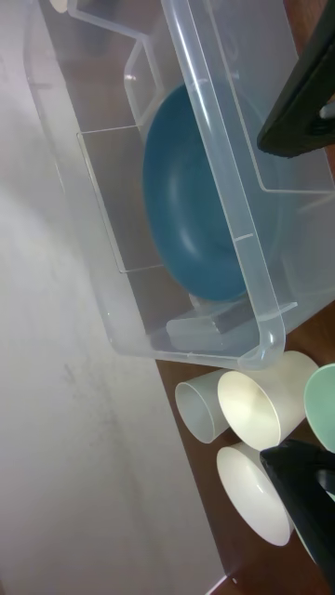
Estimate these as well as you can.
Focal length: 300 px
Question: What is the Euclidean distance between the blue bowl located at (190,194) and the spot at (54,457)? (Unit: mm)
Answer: roughly 493 millimetres

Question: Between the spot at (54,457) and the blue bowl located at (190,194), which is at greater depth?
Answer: the spot at (54,457)

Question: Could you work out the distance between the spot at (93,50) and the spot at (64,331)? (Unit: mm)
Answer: roughly 431 millimetres

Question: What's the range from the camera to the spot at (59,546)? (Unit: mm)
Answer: roughly 513 millimetres

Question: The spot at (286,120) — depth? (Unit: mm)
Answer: roughly 78 millimetres

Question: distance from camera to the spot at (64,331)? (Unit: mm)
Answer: roughly 563 millimetres

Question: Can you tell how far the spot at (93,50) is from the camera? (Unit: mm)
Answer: roughly 377 millimetres

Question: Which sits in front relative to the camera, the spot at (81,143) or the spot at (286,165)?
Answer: the spot at (286,165)

